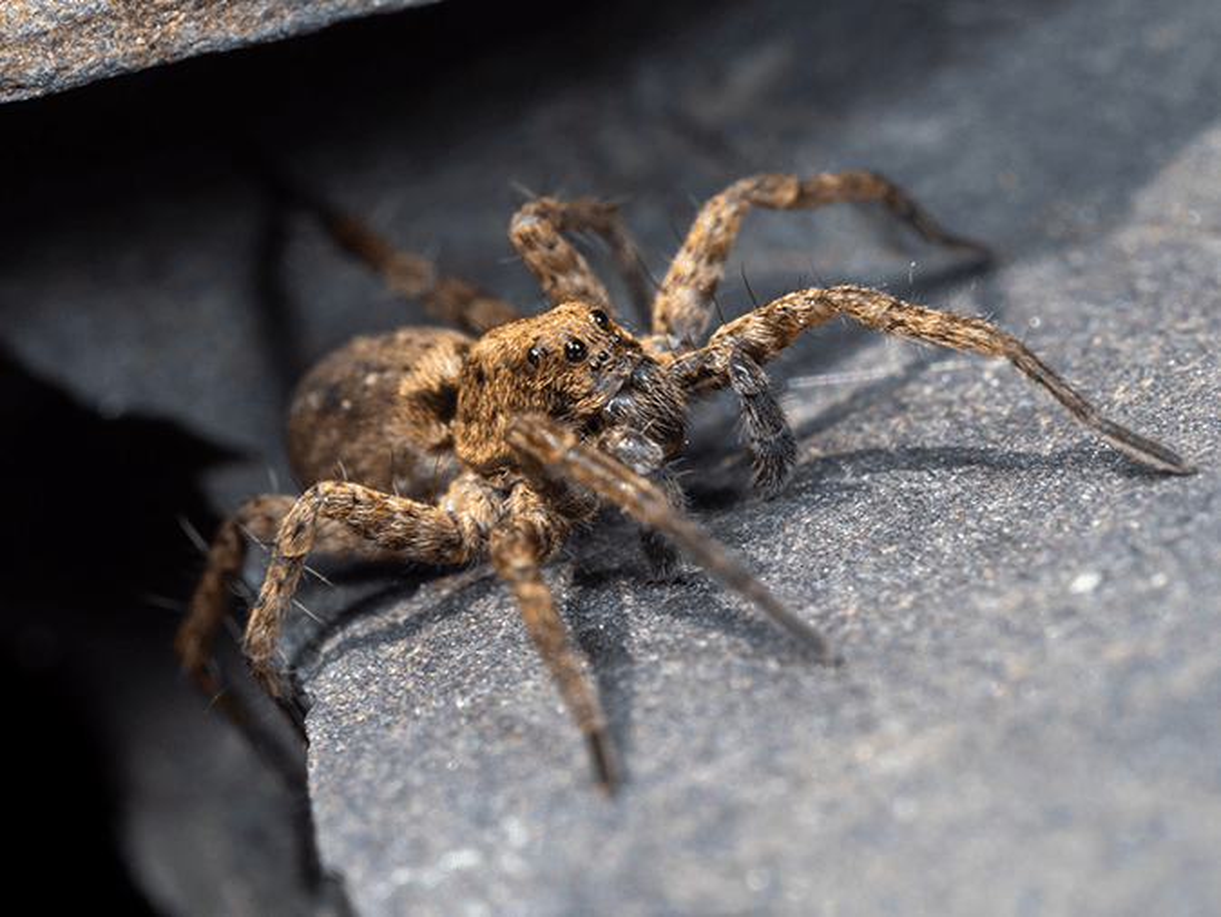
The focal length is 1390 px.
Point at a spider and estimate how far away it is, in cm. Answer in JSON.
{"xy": [560, 424], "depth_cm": 3.3}
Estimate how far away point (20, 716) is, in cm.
4.1
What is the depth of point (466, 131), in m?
0.045
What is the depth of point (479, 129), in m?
0.045
